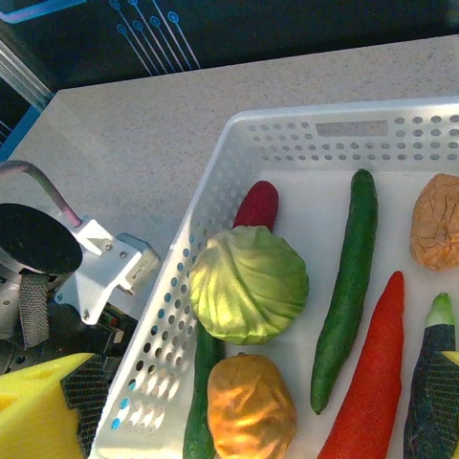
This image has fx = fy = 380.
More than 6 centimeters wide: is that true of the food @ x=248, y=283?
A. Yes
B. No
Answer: A
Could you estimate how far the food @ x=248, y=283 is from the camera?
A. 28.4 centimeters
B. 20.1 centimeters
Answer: A
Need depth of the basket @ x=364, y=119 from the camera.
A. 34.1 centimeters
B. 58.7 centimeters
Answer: A
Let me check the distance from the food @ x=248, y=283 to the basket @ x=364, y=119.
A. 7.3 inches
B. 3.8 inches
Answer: A
